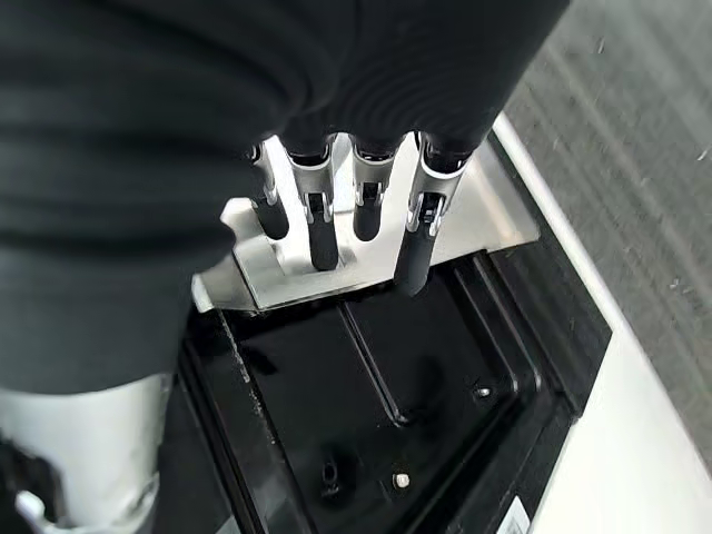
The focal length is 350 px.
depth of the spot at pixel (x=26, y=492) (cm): 7.1
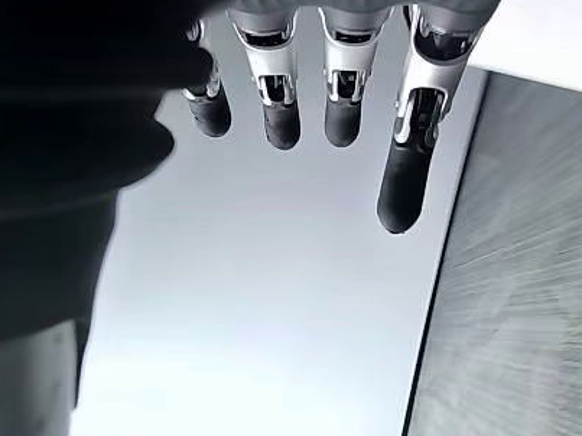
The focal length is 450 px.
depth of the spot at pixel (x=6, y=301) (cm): 6.5
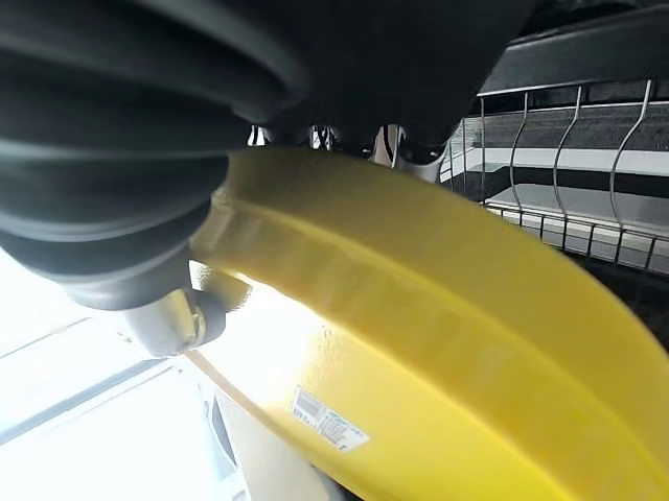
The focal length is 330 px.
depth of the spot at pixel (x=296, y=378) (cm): 18.8
